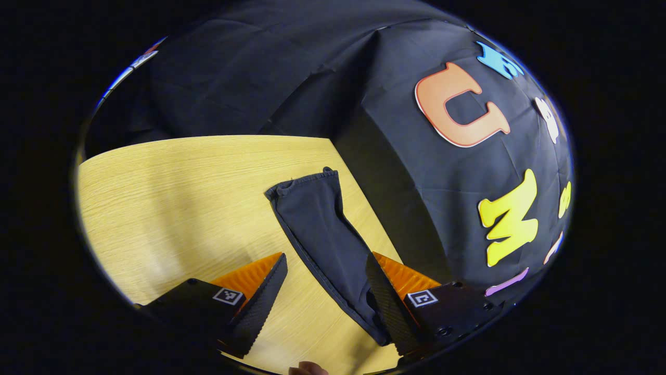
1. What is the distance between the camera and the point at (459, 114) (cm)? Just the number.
32
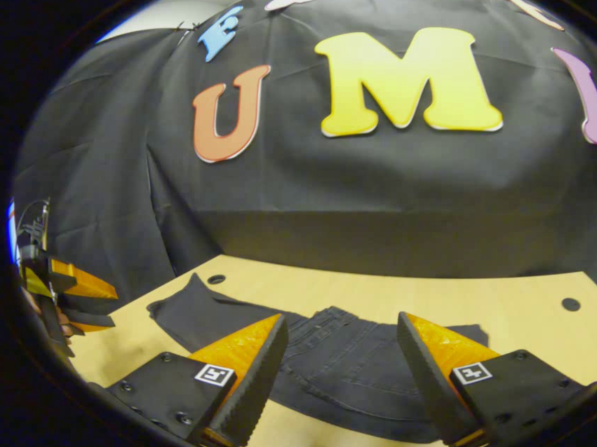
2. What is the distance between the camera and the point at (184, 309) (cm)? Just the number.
45
